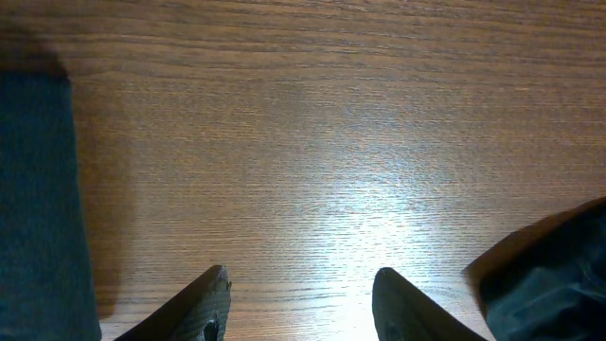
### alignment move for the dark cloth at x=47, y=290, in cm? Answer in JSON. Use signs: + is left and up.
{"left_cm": 13.8, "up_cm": -5.7}

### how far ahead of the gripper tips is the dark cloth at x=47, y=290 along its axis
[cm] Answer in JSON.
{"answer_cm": 5.1}

